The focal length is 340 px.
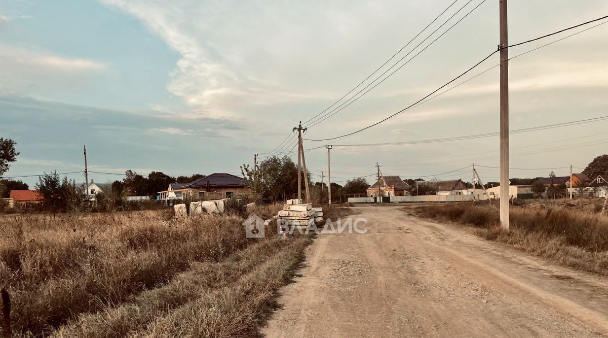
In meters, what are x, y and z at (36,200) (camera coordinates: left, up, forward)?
(24.80, -2.89, 31.72)

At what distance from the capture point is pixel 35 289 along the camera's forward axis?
18.4 ft

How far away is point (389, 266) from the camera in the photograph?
7.72m

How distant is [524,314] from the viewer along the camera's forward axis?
4.54 metres

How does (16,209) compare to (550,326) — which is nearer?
(550,326)

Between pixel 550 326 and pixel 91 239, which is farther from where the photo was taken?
pixel 91 239

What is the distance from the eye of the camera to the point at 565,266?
7.26 metres

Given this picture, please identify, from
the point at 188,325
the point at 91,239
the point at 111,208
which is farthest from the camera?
the point at 111,208

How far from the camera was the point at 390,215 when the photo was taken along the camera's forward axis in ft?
71.5

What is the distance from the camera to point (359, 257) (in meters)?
8.88

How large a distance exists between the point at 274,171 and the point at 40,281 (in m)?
34.2

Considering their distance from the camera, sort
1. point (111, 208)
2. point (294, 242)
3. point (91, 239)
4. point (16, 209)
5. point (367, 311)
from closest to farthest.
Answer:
point (367, 311), point (91, 239), point (294, 242), point (111, 208), point (16, 209)

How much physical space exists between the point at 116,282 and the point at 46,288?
37.2 inches

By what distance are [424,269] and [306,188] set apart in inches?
709

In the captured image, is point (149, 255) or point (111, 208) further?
point (111, 208)

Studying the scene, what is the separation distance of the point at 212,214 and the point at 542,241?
12.1 m

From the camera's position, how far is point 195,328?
384 cm

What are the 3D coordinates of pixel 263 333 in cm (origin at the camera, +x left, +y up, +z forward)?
(49, -201, 418)

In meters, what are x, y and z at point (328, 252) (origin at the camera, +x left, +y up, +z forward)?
(-0.67, -2.34, 9.55)

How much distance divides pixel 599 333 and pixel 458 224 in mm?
11901

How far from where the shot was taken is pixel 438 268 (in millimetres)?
7453

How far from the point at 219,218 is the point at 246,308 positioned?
31.1 ft

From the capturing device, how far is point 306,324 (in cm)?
448
